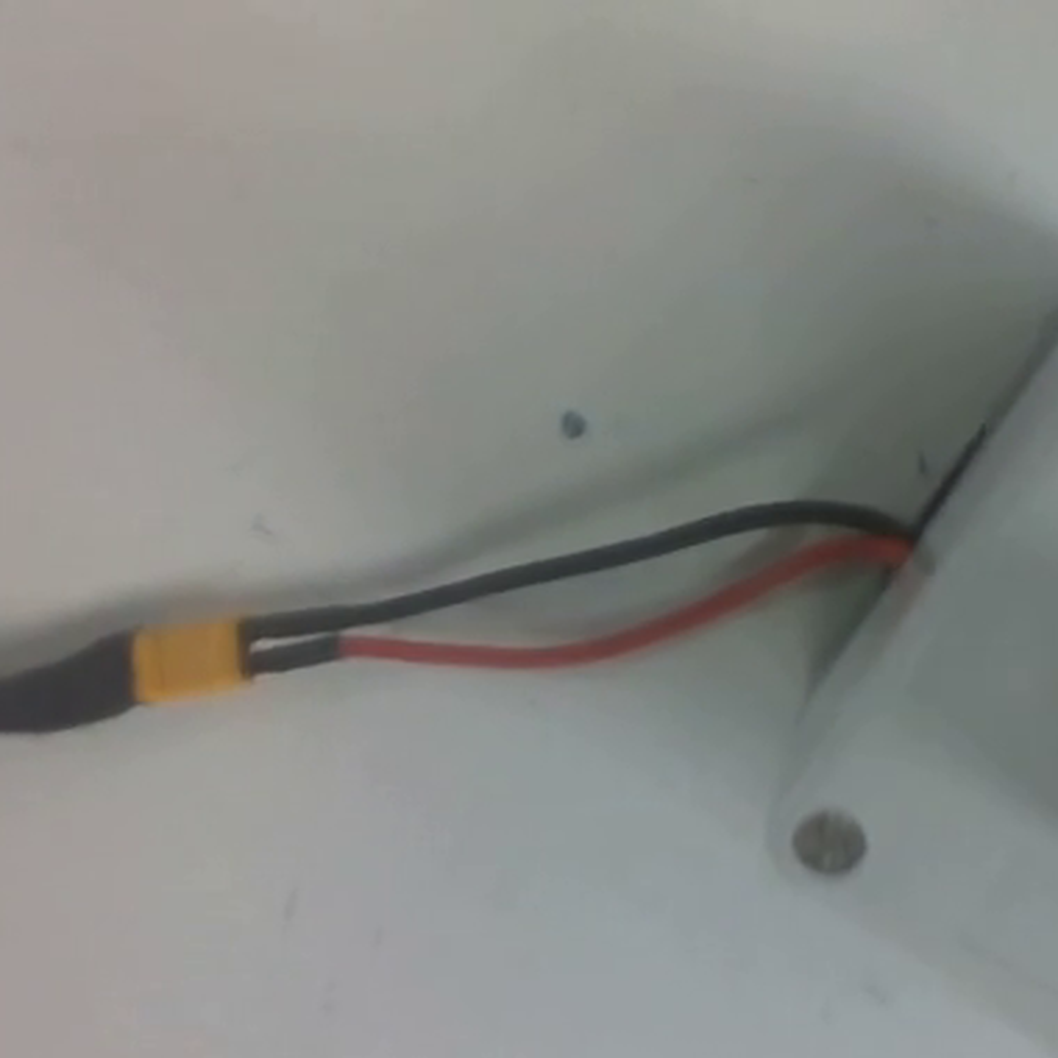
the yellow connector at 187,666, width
about 1.1 centimeters
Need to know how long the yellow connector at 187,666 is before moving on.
about 1.6 centimeters
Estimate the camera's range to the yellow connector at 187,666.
about 24.1 centimeters
